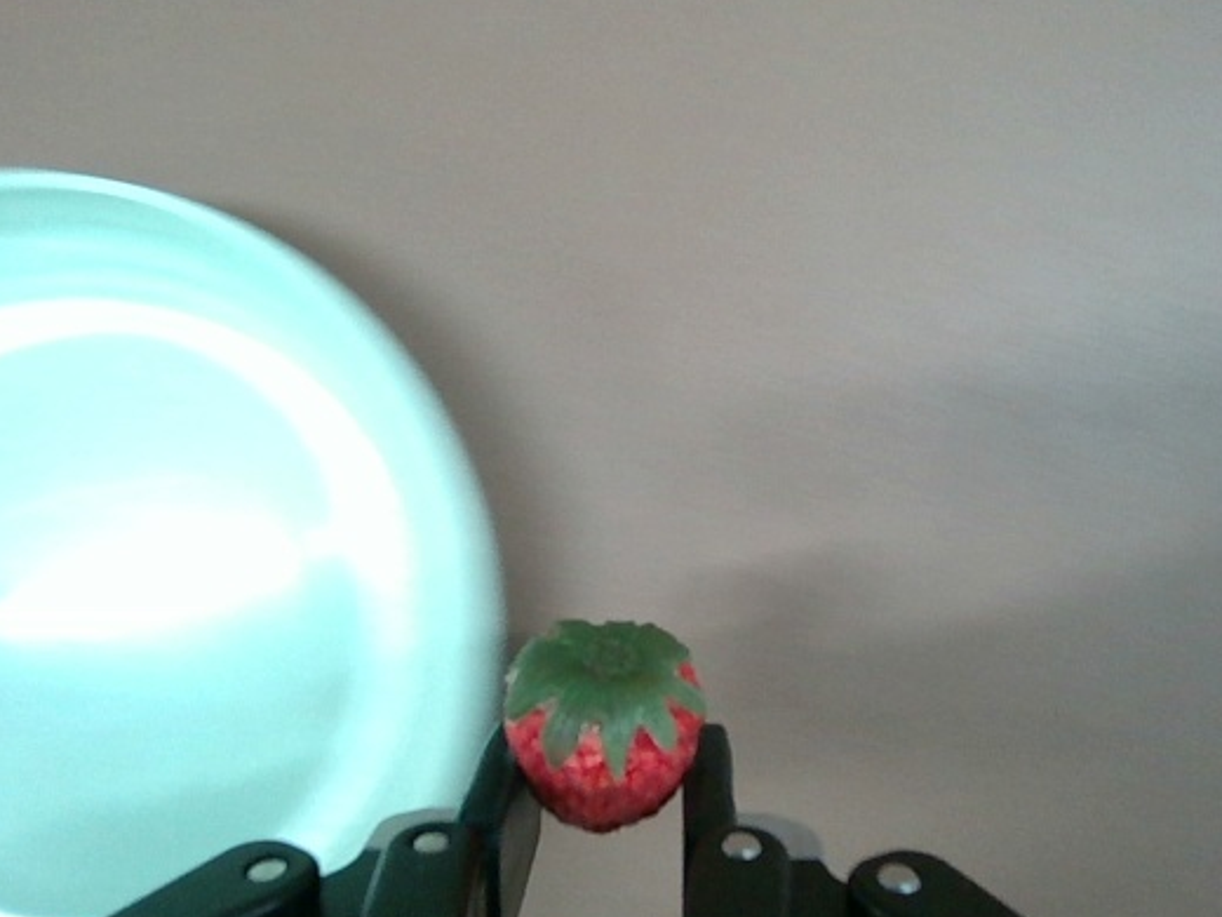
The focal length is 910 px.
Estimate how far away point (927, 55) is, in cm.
22.4
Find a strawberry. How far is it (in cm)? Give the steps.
Pixel: (600, 720)
Edges: (600, 831), (608, 622)
Size in pixels = √((608 - 600)² + (831 - 622)²) = 209 px
True size ≈ 3.3 cm
Depth = focal length × true size / size in pixels = 910 × 3.3 / 209 = 14.4 cm
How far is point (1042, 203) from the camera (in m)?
0.223
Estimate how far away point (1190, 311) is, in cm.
22.3
